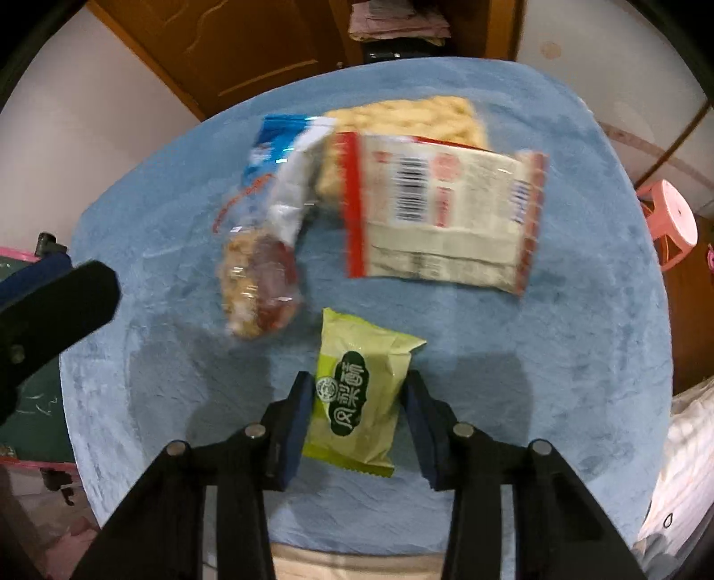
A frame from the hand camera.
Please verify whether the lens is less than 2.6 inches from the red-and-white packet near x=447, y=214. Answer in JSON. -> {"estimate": false}
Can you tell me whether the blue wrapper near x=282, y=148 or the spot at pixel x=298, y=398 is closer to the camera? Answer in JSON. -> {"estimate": "spot at pixel x=298, y=398"}
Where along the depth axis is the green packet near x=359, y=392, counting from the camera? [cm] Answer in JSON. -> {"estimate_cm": 11.0}
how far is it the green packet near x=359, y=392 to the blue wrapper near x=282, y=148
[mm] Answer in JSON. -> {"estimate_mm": 122}
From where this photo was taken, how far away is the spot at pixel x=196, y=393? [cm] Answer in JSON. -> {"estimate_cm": 14.5}
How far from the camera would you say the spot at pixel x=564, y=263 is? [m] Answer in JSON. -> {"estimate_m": 0.114}
